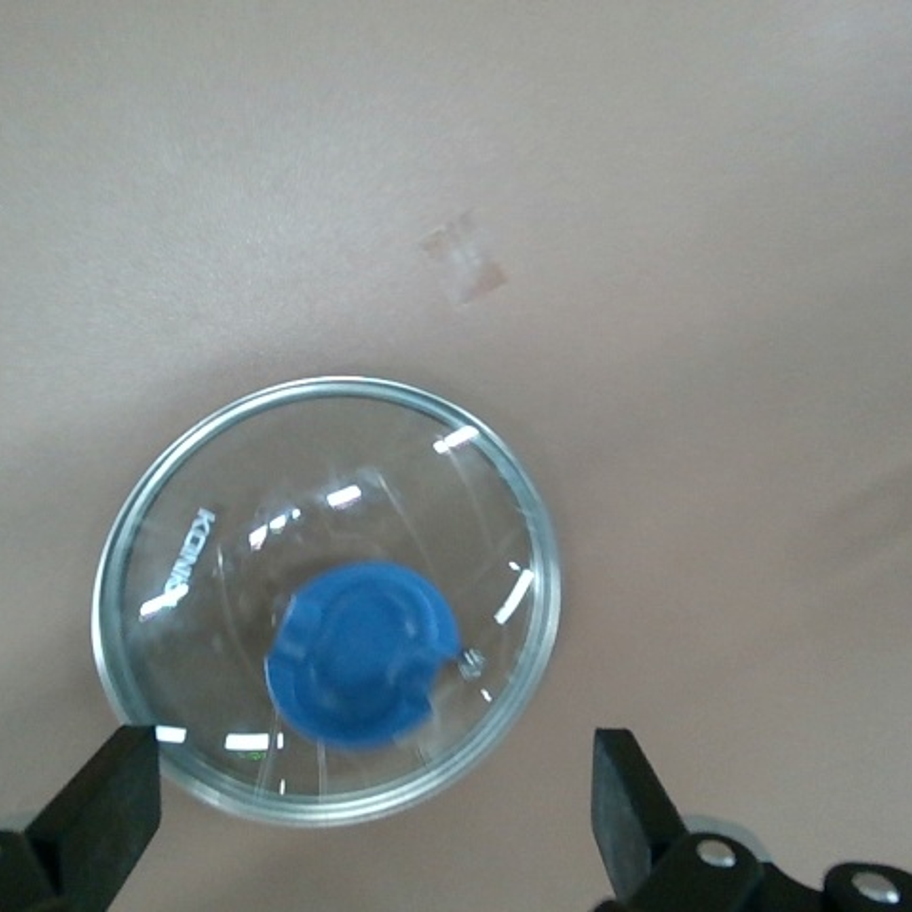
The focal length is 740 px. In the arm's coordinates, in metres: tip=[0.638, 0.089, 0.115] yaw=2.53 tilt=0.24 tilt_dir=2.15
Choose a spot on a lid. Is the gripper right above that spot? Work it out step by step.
Lid: pixel (329, 580)
Going straight down, the gripper lands at: (343, 624)
Gap right in the image ≈ -0.003 m
Gap up in the image ≈ 0.015 m
Image right, in the arm's axes = (cos(yaw), sin(yaw)) = (cos(2.53), sin(2.53)) = (-0.819, 0.574)
Image up, in the arm's axes = (-sin(yaw), cos(yaw)) = (-0.574, -0.819)
Move = gap right × image right + gap up × image up = -0.003 × (-0.819, 0.574) + 0.015 × (-0.574, -0.819) = (-0.006, -0.014) m
Target = tip + move = (0.638, 0.089) + (-0.006, -0.014) = (0.632, 0.075) m
Distance to move = √((-0.006)² + (-0.014)²) = 0.015 m
Lined up (within 0.02 m)? 0.015 < 0.02, so yes
